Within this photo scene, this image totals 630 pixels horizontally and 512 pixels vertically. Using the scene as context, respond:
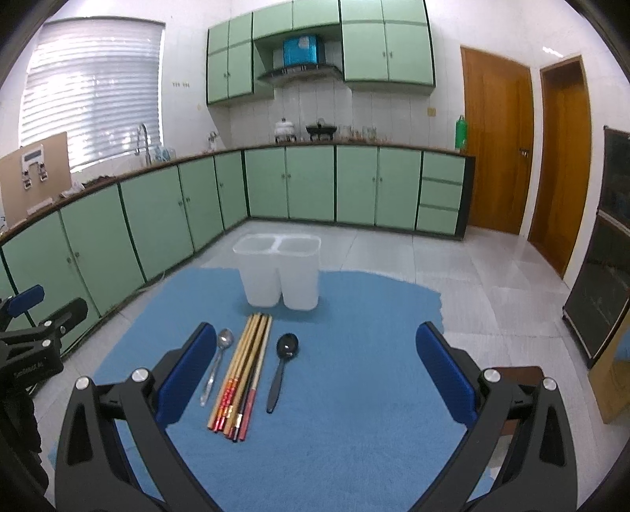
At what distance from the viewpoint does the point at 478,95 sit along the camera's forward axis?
5.289 ft

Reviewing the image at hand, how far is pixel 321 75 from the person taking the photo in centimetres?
188.4

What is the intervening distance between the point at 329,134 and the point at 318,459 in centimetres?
237.6

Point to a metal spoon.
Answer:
[215,364]

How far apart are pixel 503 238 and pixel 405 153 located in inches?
56.59

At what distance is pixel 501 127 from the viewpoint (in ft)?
5.489

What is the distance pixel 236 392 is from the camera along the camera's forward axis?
0.284 m

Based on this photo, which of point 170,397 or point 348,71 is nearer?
point 170,397

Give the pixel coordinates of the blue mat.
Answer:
(346, 393)

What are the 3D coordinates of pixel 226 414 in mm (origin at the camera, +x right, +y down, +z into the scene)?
(-116, 202, 250)

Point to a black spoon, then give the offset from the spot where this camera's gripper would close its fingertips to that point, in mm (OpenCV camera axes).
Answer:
(287, 346), offset (-47, 102, 230)

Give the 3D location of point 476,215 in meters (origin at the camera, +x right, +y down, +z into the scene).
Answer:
(1.762, -0.467, 2.215)

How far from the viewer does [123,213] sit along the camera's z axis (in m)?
1.110

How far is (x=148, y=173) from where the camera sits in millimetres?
1226

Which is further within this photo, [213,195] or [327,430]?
[213,195]

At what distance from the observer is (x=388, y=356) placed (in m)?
0.342

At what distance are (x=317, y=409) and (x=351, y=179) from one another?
6.414 feet

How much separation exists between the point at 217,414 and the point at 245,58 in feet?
9.104

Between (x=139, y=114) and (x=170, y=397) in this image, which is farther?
(x=139, y=114)

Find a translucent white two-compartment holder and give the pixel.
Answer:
(280, 275)

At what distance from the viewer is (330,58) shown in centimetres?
191.9
